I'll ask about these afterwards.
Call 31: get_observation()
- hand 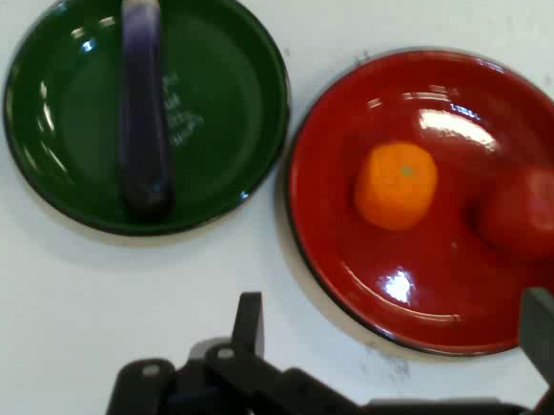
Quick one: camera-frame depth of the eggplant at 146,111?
17.2 inches.
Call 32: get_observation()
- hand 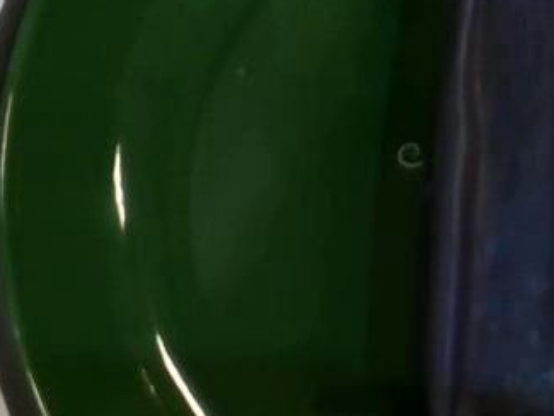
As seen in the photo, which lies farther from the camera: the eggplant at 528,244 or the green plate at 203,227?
The green plate.
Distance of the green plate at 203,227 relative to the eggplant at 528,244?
3.0 inches.
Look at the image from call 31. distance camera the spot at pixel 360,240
17.8 inches.
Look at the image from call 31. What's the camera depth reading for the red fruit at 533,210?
16.4 inches.
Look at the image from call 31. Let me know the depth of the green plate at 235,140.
18.6 inches.
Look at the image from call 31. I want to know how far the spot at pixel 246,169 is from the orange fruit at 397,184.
4.6 inches.
